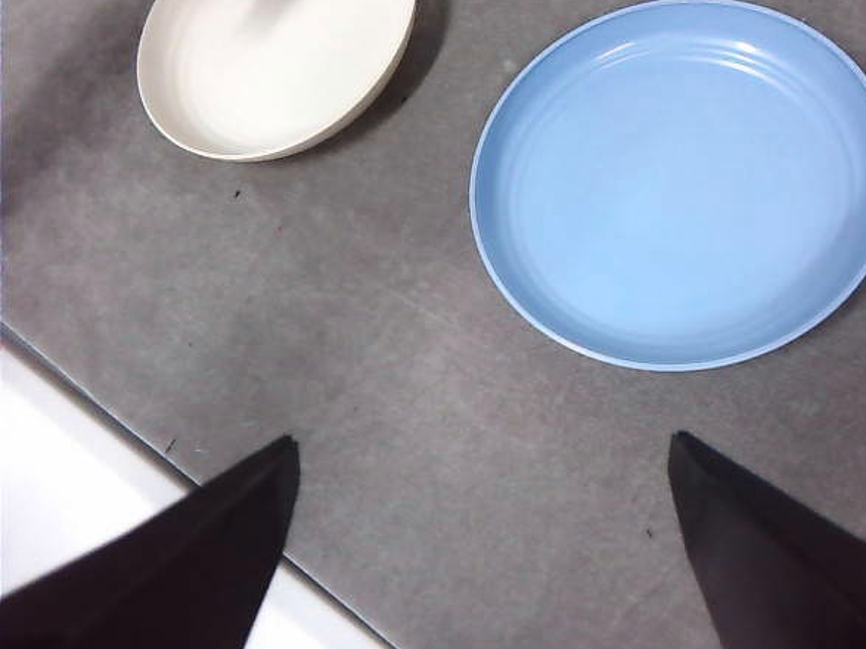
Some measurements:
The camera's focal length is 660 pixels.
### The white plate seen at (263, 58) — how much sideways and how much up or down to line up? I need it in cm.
14.6 cm left, 5.9 cm up.

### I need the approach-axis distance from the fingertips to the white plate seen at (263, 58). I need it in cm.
About 36.5 cm.

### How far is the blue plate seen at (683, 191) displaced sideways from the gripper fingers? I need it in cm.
10.2 cm right.

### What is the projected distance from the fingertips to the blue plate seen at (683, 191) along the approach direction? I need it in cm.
About 23.5 cm.

